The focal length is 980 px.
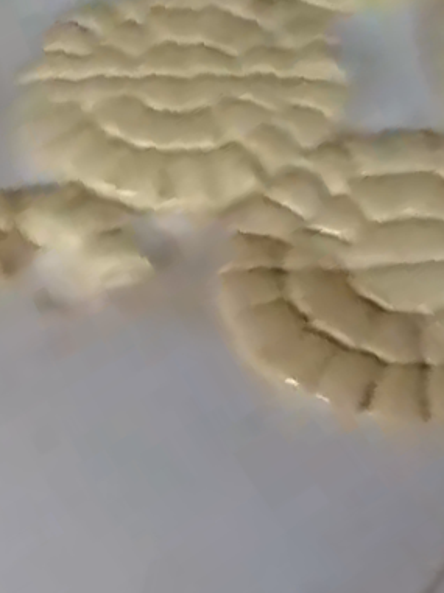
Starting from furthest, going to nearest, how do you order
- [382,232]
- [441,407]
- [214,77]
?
1. [214,77]
2. [382,232]
3. [441,407]

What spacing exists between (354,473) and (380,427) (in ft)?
0.132

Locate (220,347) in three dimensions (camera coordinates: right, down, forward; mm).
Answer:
(-1, 42, 789)

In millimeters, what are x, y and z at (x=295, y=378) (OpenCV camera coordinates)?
(55, 63, 737)

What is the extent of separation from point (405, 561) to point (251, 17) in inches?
22.20

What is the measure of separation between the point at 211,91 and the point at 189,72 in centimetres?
3.6

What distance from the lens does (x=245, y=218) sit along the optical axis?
81.8 centimetres

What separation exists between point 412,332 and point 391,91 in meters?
0.384

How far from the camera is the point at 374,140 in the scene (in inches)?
35.29

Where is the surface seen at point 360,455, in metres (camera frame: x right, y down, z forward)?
(0.103, 0.118, 0.722)

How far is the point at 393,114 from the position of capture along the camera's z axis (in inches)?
41.28

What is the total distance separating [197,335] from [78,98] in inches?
11.12

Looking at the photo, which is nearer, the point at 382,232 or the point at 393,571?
the point at 393,571

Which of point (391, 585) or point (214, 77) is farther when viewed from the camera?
point (214, 77)

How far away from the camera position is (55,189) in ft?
2.796

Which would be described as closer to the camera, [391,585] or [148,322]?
[391,585]

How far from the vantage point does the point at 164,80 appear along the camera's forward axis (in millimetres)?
921

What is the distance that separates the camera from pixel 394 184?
845 millimetres

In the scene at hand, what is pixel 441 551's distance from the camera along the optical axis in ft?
2.305

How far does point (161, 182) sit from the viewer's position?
2.865 feet

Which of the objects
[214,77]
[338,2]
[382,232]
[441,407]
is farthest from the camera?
[338,2]

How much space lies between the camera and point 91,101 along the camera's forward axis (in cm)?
94.0

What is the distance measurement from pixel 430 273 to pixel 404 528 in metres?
0.202
